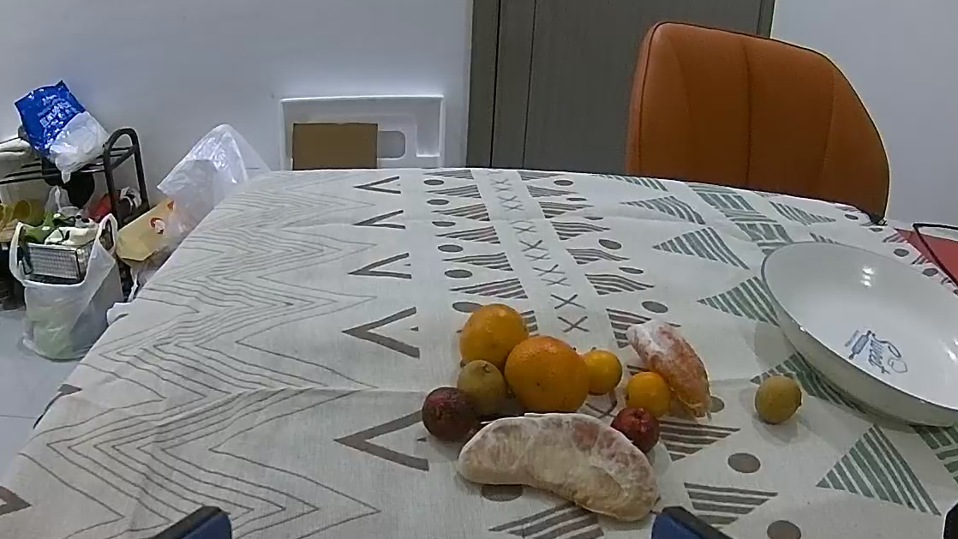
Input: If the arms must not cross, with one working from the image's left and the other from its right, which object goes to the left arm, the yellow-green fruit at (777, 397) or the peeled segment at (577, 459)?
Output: the peeled segment
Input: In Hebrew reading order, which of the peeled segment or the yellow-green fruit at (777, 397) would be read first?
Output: the yellow-green fruit
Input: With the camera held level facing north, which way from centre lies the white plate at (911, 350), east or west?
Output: east
